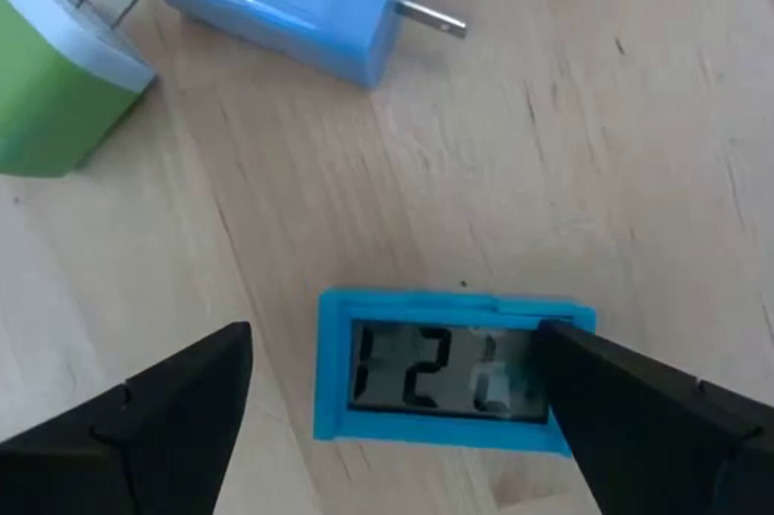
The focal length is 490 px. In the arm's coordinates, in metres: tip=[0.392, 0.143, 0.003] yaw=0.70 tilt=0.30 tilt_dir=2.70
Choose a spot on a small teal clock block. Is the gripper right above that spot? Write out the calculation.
Small teal clock block: pixel (454, 366)
Spot straight below the gripper: (402, 338)
Gap right in the picture ~ 0.012 m
Gap up in the picture ~ -0.006 m
Picture right, in the arm's axes = (cos(yaw), sin(yaw)) = (cos(0.70), sin(0.70)) = (0.765, 0.644)
Picture up, in the arm's axes = (-sin(yaw), cos(yaw)) = (-0.644, 0.765)
Move = gap right * picture right + gap up * picture up = 0.012 * (0.765, 0.644) + (-0.006) * (-0.644, 0.765) = (0.013, 0.003) m
New position = tip + move = (0.392, 0.143) + (0.013, 0.003) = (0.405, 0.146) m
Distance to move = sqrt(0.013**2 + 0.003**2) = 0.013 m
Lined up (within 0.02 m)? 0.013 < 0.02, so yes
